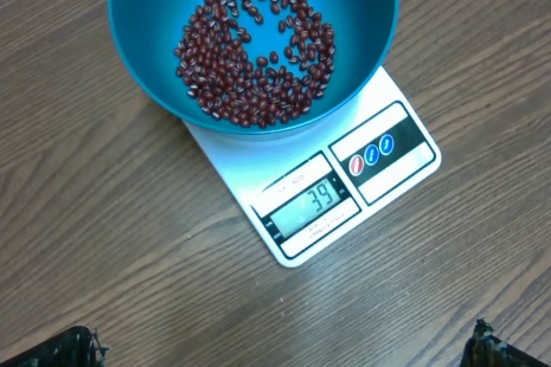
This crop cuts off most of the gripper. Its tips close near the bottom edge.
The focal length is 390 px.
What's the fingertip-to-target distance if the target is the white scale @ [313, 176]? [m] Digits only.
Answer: 0.205
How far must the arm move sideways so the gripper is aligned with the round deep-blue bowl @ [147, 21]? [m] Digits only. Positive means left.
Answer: 0.089
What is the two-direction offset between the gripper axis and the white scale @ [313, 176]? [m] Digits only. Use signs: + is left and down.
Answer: -0.022, 0.030
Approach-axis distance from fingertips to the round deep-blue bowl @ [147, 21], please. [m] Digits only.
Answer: 0.208
